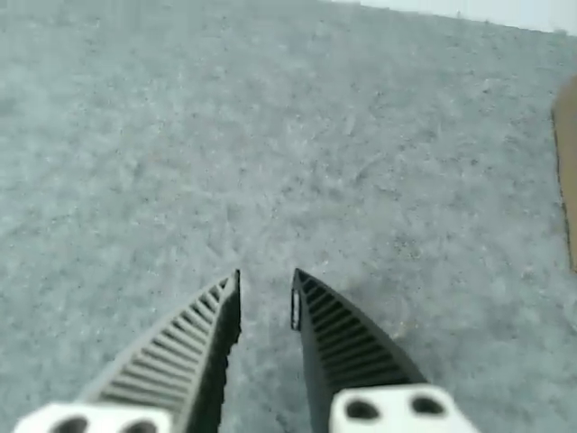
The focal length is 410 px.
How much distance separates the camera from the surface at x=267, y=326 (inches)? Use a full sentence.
Seen from the camera, the surface at x=267, y=326 lies at a depth of 6.9 inches.
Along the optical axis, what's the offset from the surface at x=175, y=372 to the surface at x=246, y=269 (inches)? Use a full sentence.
The extra depth of the surface at x=246, y=269 over the surface at x=175, y=372 is 4.1 inches.
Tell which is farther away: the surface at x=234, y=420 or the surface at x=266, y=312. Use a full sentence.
Measured from the camera, the farther of the surface at x=234, y=420 and the surface at x=266, y=312 is the surface at x=266, y=312.
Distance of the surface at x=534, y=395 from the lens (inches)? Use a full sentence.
The range from the camera to the surface at x=534, y=395 is 6.5 inches.
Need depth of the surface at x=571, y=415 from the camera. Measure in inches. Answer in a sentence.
The distance between the camera and the surface at x=571, y=415 comes out to 6.3 inches.
